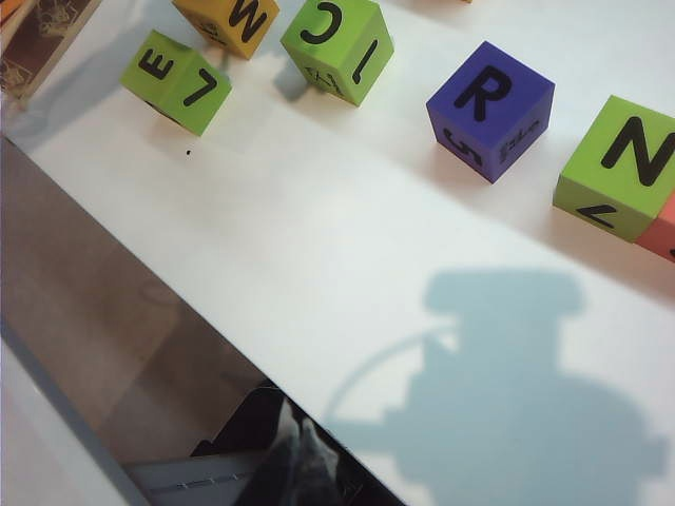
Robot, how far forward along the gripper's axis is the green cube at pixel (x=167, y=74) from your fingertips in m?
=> 0.308 meters
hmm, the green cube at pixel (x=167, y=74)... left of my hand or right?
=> left
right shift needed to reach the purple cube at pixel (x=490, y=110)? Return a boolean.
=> true
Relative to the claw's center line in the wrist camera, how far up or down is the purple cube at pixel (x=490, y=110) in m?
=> up 0.008 meters
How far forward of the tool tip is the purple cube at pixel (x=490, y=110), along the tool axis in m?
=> 0.213 meters
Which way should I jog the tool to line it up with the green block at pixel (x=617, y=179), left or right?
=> right
